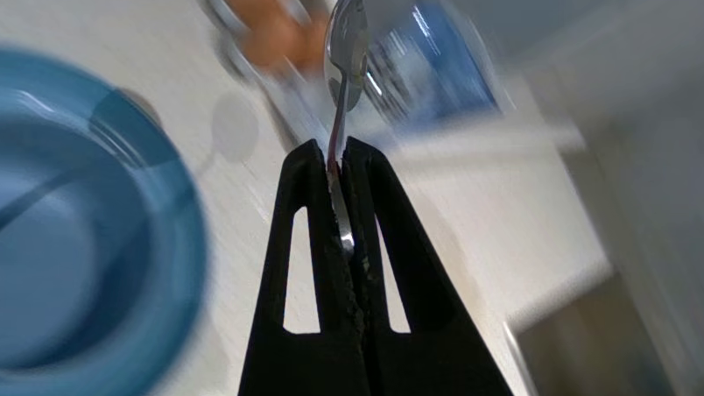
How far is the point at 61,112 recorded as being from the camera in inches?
11.98

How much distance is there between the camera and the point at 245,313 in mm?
376

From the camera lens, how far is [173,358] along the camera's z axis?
29.2 centimetres

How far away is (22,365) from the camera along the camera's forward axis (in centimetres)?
26.4
